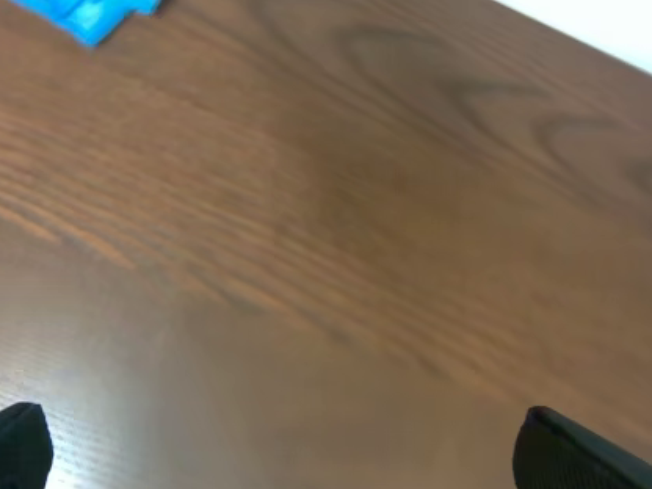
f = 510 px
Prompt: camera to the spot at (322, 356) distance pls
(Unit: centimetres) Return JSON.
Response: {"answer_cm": 41.0}

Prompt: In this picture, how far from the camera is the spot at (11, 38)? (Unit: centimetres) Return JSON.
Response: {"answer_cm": 37.9}

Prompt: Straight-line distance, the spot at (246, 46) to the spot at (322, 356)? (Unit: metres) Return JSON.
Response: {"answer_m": 0.267}

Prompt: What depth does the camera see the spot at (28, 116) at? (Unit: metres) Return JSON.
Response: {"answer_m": 0.375}

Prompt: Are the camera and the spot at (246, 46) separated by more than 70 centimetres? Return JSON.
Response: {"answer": false}

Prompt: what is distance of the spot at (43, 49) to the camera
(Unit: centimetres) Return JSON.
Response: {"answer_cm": 38.4}

